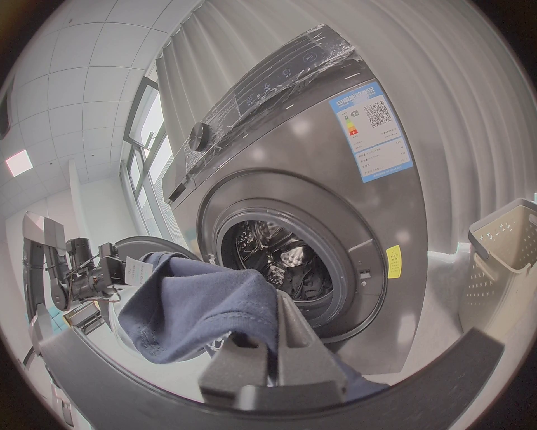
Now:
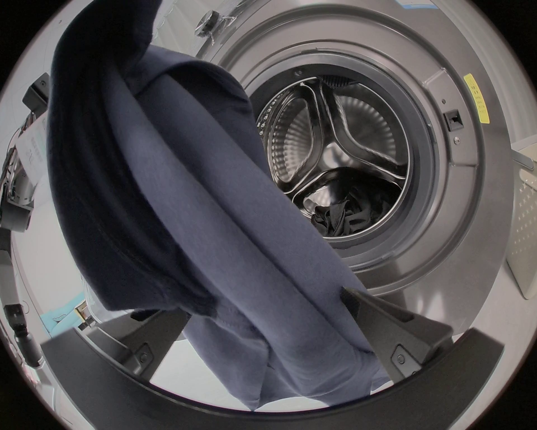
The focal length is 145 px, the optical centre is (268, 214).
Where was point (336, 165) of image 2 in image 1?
hidden
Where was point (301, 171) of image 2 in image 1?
[278, 234]
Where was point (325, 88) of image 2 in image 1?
hidden
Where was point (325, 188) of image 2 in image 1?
[297, 249]
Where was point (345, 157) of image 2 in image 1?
hidden
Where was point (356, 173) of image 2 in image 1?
hidden
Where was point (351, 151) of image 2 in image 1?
hidden
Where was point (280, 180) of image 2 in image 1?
[262, 237]
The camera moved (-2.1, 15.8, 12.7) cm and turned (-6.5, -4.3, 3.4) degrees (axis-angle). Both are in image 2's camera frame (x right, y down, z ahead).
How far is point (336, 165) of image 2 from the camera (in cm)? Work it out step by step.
In image 1: hidden, so can't triangulate
Depth ≈ 40.3 cm
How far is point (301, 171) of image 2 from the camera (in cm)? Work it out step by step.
In image 1: (278, 234)
Lens distortion: small
With the camera's turn undone = (278, 234) rotated by (6.5, 4.3, -3.4) degrees = (290, 217)
Parallax in y = 217 − 171 = 46 px
Pixels from centre = 217 − 214 = 3 px
Depth = (focal length × move down − pixels from centre × move ahead) ÷ parallax = (145 × 15.8 − 3 × 12.7) ÷ 46 = (2291 − 38.1) ÷ 46 = 2252.9 ÷ 46 = 49.0 cm
